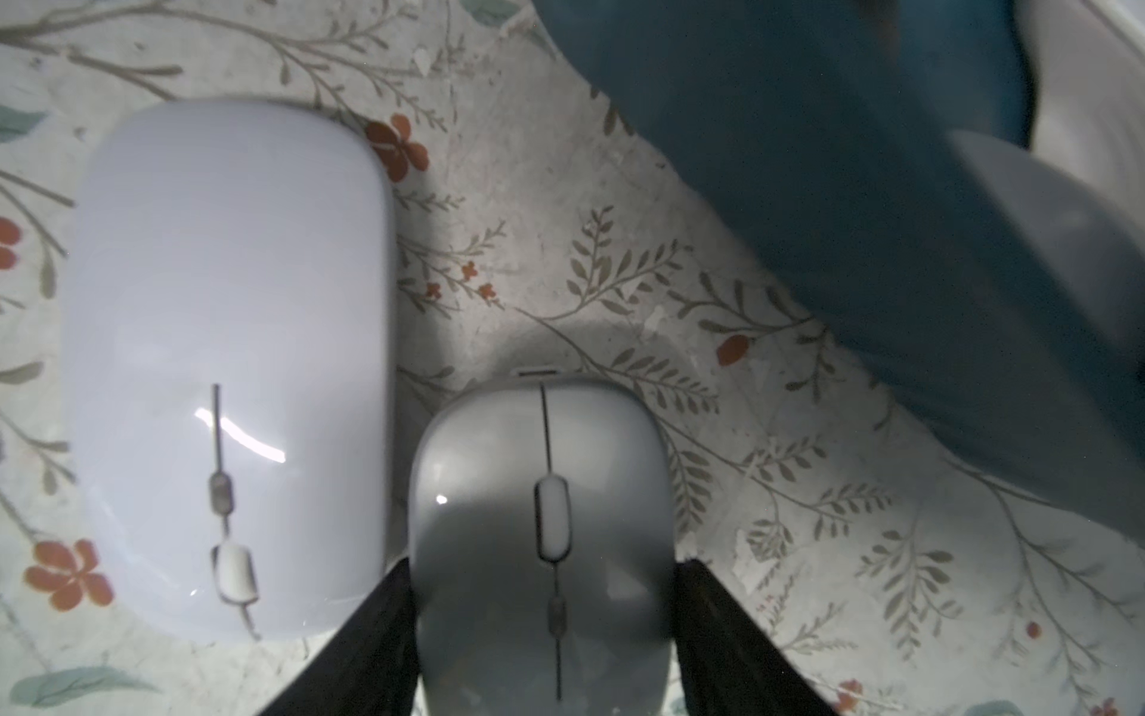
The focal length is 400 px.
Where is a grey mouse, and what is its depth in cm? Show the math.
Pixel: (542, 555)
Opposite edges: (410, 545), (672, 545)
Apparent size = 672 - 410 = 262 px
Physical size ≈ 5.4 cm
Distance = focal length · physical size / apparent size = 400 · 5.4 / 262 = 8.2 cm
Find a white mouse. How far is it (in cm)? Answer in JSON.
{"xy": [228, 277], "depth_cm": 7.9}
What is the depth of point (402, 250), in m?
0.099
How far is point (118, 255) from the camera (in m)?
0.077
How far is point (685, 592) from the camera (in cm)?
8.5
